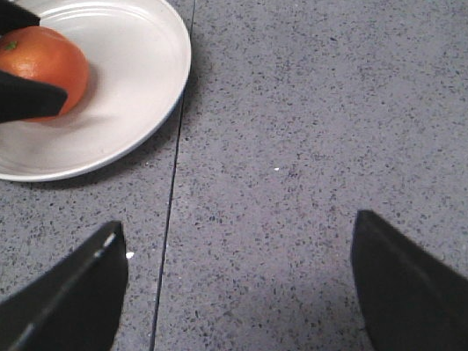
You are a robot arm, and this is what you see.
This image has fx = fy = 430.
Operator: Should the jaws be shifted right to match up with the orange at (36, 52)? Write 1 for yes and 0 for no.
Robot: 0
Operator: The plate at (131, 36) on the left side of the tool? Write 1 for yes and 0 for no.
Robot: 1
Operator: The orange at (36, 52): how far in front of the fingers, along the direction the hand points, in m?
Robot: 0.203 metres
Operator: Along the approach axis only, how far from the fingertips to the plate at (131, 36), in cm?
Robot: 28.6 centimetres
